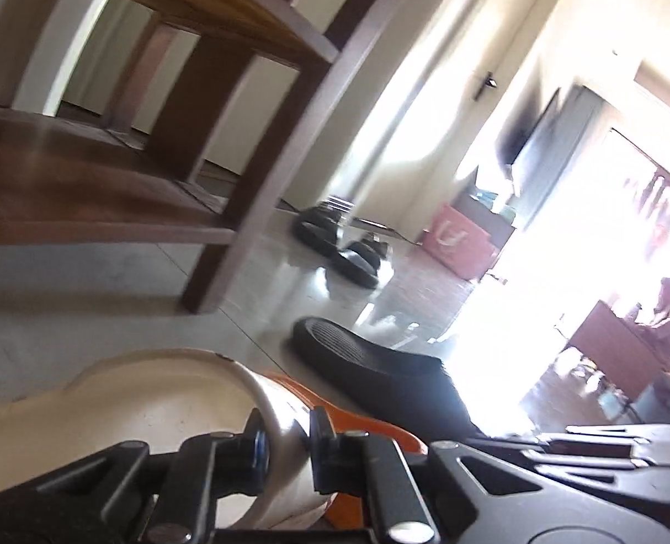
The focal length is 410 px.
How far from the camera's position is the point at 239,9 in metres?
0.258

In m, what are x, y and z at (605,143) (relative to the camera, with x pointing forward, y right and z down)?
(3.048, 2.507, -1.249)

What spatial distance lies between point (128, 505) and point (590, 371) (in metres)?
2.674

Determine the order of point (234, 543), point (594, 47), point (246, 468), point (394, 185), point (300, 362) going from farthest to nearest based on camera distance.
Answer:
point (594, 47)
point (394, 185)
point (300, 362)
point (246, 468)
point (234, 543)

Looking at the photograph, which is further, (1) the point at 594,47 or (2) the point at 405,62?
(1) the point at 594,47

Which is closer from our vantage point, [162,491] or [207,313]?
[162,491]

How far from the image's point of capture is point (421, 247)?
226.6 centimetres

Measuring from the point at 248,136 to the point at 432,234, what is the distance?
135.9cm

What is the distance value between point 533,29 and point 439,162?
1056 mm

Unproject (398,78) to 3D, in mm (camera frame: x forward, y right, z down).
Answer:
(1261, 222, -656)

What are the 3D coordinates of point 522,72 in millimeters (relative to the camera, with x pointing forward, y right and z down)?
(2002, 1103, -1181)

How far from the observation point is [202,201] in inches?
16.08

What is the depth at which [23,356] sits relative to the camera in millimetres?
226

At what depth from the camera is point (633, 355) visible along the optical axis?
1890mm

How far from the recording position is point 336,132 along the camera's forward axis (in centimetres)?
121.6

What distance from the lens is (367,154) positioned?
1.410 metres

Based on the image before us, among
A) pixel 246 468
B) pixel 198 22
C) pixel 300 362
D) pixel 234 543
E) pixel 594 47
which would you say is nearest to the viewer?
pixel 234 543

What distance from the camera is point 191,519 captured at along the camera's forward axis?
5.6 centimetres

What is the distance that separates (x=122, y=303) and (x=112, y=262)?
76mm

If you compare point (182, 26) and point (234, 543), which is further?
point (182, 26)

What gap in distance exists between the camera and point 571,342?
82.86 inches

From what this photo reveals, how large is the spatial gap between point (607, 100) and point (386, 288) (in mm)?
3616

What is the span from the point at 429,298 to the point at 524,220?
2.516 metres
